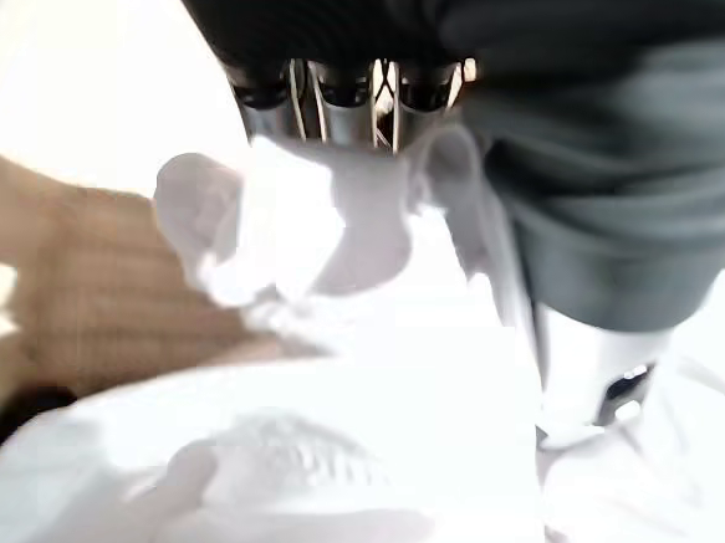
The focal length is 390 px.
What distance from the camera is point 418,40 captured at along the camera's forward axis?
6.7 cm

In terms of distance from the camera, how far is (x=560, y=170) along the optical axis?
2.44 inches

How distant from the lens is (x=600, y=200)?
0.061 m

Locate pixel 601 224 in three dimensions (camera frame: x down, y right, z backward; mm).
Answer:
(-8, 38, -63)

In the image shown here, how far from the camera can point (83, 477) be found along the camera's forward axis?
11.9 centimetres

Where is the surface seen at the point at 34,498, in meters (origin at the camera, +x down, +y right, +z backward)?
(0.070, -0.101, -0.117)

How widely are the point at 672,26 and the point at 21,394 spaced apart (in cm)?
26.0

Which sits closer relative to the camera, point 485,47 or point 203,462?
point 485,47

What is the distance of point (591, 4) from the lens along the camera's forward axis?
4.5 centimetres

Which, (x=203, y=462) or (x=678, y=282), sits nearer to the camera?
(x=678, y=282)

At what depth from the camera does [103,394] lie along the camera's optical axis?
128 mm

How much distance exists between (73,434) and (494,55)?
0.152 meters

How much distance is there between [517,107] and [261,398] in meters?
0.091

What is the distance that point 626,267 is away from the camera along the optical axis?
6.8 centimetres

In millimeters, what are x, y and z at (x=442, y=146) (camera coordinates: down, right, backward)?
(-24, 15, -77)

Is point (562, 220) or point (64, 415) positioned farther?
point (64, 415)

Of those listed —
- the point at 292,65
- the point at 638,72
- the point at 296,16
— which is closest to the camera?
the point at 638,72

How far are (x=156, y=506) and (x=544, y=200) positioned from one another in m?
0.133

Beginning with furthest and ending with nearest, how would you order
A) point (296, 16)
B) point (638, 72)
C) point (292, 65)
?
point (292, 65)
point (296, 16)
point (638, 72)

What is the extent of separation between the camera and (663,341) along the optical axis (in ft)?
0.261

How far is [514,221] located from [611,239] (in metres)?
0.016

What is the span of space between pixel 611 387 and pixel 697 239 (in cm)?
4.5

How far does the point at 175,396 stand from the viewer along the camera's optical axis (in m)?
0.117
